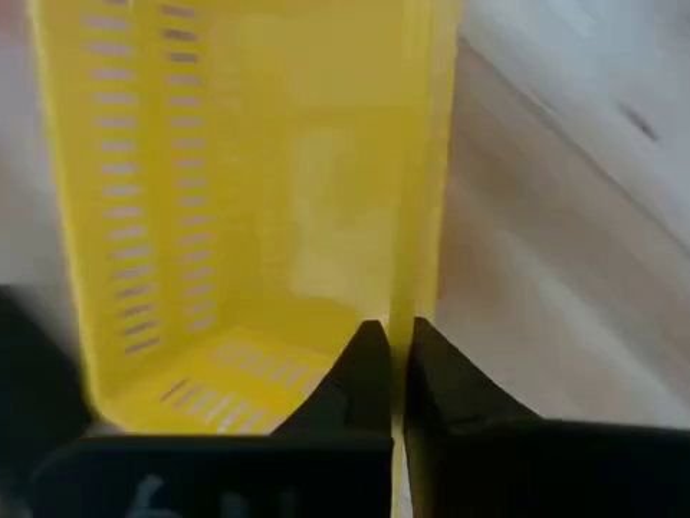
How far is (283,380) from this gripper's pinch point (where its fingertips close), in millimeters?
76

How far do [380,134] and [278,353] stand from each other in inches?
3.67

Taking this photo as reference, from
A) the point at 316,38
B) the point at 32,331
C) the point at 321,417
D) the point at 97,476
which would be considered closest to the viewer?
the point at 97,476

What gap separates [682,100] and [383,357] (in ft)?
0.403

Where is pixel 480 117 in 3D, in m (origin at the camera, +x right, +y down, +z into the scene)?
(0.045, -0.047, 0.154)

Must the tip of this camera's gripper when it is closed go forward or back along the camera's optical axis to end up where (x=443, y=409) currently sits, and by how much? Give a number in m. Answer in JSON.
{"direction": "back", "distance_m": 0.045}

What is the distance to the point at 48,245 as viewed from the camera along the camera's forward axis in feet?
0.778

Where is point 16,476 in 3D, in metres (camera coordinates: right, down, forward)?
(-0.213, 0.141, 0.294)

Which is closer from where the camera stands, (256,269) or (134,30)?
(134,30)

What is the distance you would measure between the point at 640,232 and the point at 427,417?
117 millimetres

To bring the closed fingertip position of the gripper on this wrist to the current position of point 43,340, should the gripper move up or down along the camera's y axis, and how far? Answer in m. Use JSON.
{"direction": "down", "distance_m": 0.027}

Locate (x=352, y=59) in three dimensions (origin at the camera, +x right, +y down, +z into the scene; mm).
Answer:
(3, -68, 159)

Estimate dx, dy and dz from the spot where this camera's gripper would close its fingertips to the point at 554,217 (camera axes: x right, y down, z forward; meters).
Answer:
(0.060, -0.032, 0.045)

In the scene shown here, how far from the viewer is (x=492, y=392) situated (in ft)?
0.232

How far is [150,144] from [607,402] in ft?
0.605

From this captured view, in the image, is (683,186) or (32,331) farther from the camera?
(32,331)

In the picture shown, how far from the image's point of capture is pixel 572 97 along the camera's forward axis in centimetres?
14.4

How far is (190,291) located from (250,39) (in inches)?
3.83

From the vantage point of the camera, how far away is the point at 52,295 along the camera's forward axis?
24.5cm

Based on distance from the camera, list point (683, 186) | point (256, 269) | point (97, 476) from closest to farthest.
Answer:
point (97, 476), point (683, 186), point (256, 269)

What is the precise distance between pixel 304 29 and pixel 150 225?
0.088 metres

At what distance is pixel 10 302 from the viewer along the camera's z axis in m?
0.256

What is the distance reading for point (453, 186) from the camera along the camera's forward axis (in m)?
0.163

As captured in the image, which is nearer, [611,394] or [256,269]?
[611,394]

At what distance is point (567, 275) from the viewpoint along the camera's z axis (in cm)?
15.8

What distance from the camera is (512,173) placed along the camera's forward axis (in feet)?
0.509

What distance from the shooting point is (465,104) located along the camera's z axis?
0.507 ft
